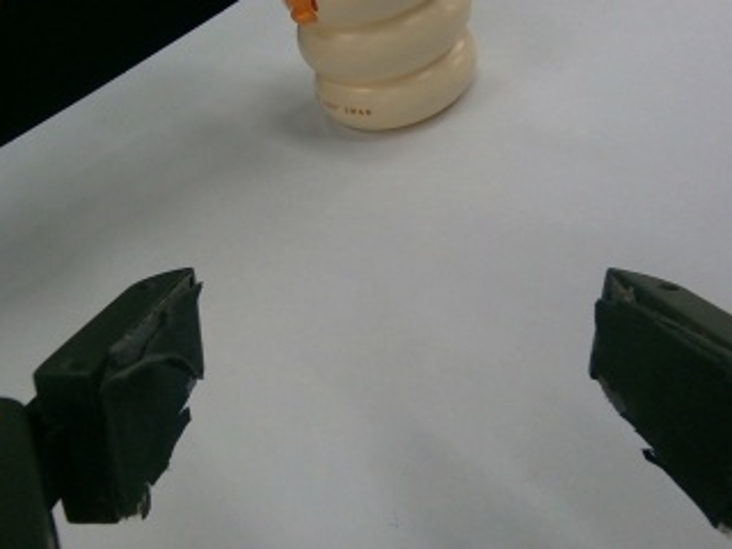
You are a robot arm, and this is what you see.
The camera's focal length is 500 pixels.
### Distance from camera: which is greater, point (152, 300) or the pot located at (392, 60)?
The pot located at (392, 60)

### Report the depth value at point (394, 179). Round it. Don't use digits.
Eleven inches

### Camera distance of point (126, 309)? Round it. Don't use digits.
Three inches

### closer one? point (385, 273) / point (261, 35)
Point (385, 273)

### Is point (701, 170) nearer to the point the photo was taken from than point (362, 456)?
No

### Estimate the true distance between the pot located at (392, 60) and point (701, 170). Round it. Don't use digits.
Six inches

